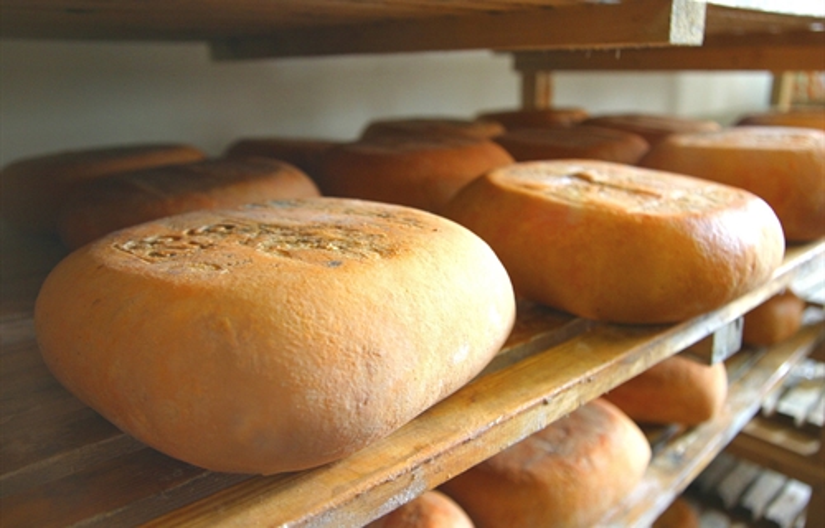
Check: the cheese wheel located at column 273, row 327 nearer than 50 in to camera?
yes
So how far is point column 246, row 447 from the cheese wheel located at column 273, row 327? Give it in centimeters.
The distance separating point column 246, row 447 and the cheese wheel located at column 273, row 327 is roughly 6.7 cm.
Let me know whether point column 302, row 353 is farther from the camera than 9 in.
yes
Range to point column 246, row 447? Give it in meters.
The estimated depth of point column 246, row 447 from the camera is 0.548 m.
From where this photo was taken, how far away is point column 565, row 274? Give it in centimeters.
Point column 565, row 274 appears at a camera distance of 76.1 cm.
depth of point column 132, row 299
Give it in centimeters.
The distance between the lens and point column 132, row 299 is 57.5 cm.
